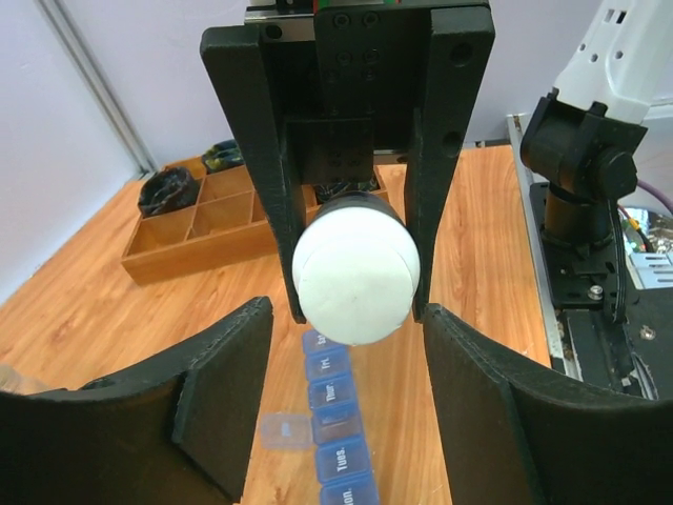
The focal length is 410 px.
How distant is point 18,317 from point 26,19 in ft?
1.59

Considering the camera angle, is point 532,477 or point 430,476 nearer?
point 532,477

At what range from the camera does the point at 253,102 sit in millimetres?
150

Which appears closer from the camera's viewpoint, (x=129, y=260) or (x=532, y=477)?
(x=532, y=477)

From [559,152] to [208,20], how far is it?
595 millimetres

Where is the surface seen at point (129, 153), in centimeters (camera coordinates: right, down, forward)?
(-44.8, -21.7, 85.6)

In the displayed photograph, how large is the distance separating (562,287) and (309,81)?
0.33m

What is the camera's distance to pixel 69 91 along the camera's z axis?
0.73 metres

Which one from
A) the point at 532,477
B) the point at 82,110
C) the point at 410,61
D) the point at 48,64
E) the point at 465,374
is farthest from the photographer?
the point at 82,110

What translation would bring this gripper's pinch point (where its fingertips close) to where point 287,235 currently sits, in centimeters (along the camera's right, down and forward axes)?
(-2.3, -2.7, 2.5)

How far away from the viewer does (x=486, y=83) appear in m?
0.66

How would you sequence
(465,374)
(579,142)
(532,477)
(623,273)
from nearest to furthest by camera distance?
(532,477) < (465,374) < (579,142) < (623,273)

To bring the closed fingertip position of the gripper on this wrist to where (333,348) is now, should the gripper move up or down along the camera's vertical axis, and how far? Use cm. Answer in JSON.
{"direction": "down", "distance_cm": 6.5}

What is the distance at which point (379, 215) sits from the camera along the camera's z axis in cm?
15.6

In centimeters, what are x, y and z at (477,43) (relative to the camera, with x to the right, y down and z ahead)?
(4.5, -7.1, 13.5)

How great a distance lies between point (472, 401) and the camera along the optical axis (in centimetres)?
8.3

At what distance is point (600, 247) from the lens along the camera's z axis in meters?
0.40

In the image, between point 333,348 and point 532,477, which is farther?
point 333,348

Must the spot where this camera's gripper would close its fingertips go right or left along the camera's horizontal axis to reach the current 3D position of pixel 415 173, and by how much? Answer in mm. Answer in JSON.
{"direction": "right", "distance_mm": 30}

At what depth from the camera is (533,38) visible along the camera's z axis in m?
0.60

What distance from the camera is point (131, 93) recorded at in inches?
30.88

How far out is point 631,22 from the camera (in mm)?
298

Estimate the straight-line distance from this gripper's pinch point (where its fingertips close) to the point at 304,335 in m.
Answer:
0.25

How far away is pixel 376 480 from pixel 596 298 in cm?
25.0

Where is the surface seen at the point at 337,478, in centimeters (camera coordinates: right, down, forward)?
(-0.4, 15.7, 28.8)

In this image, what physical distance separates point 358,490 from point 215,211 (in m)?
0.42

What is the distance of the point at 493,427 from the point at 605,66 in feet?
1.15
